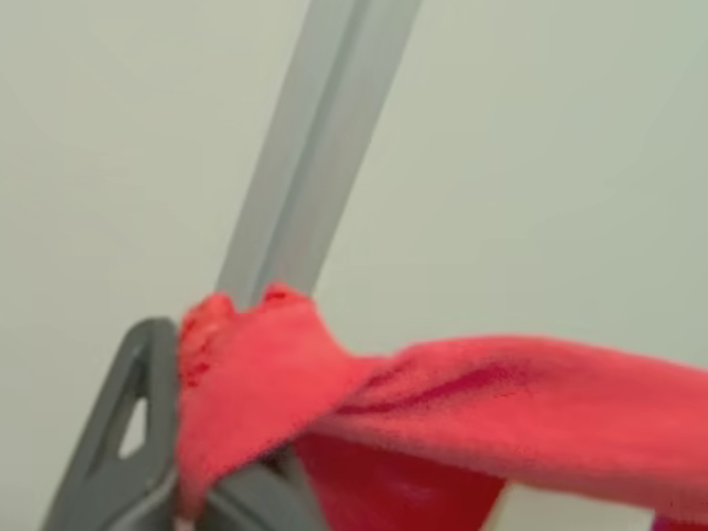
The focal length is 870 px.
Prompt: how about the spot at pixel x=209, y=2, is it farther than 890 mm from the camera
(Y/N)
Response: N

Prompt: how about the spot at pixel x=280, y=174, is it farther than 800 mm from the camera
(Y/N)
Response: N

Prompt: how about the spot at pixel x=115, y=223, is it farther than 210 mm from the camera
(Y/N)
Response: Y

Prompt: how about the spot at pixel x=36, y=388, is it farther than 800 mm from the camera
(Y/N)
Response: N

Prompt: how about the spot at pixel x=245, y=174, is it farther than 210 mm from the camera
(Y/N)
Response: Y

Prompt: how about the spot at pixel x=39, y=158, is it farther than 280 mm from the camera
(Y/N)
Response: Y

Prompt: camera to the spot at pixel x=45, y=308 distance pls
Response: 462 mm

